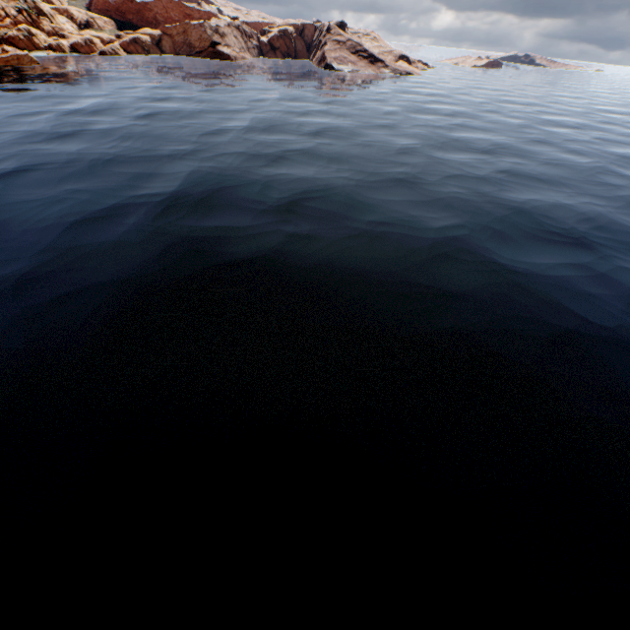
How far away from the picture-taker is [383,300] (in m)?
14.6

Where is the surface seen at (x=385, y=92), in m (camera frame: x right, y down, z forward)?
(14.37, -45.52, 64.31)

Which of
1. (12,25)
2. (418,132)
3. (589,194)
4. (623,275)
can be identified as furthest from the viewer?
(12,25)

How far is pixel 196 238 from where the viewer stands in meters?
17.4

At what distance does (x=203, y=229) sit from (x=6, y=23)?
97748 mm

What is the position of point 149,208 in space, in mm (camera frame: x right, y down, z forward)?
(-10367, -6675, 19688)

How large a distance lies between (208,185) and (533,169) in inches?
1226

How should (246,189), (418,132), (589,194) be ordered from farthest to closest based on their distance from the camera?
(418,132), (589,194), (246,189)

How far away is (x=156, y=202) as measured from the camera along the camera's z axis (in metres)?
20.4

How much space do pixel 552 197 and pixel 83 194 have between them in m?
35.2

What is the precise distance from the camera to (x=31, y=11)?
237 ft

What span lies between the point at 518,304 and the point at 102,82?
2672 inches

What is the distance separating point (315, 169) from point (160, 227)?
1471 centimetres

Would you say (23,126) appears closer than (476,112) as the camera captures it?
Yes

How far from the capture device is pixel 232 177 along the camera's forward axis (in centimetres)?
2438

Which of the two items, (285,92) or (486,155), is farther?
(285,92)

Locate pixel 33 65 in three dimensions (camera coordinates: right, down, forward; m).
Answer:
(-52.56, -46.66, 58.91)

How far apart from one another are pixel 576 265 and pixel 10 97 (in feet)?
200

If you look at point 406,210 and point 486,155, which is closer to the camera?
point 406,210

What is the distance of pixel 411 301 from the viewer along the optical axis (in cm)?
1466

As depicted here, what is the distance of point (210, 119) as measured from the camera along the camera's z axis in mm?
37531

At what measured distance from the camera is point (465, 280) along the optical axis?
1625 cm

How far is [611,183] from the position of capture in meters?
29.8
